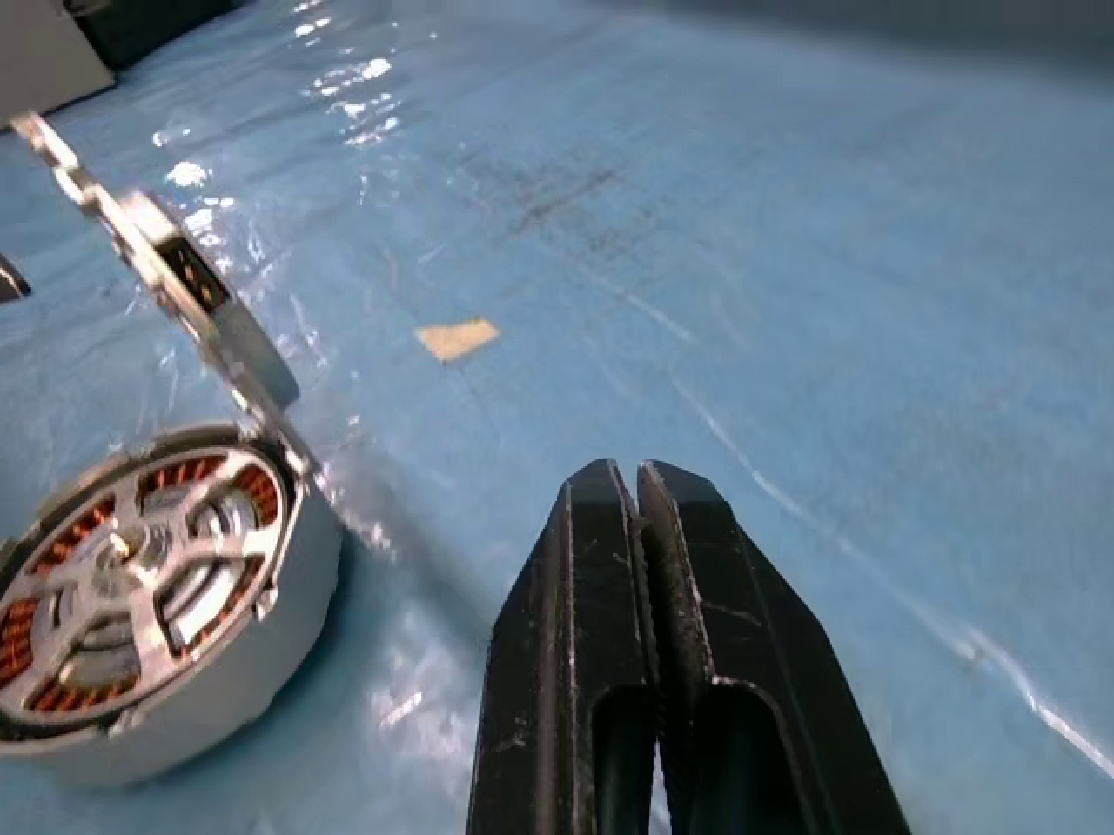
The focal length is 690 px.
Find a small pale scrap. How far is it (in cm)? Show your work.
Location: (456, 340)
Edge pixels: (423, 346), (497, 335)
Apparent size = √((497 - 423)² + (346 - 335)²) = 75 px
Real size ≈ 3.0 cm
Distance = focal length × real size / apparent size = 690 × 3.0 / 75 = 27.6 cm
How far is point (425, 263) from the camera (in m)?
0.313
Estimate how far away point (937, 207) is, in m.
0.261
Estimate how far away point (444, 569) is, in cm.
19.1
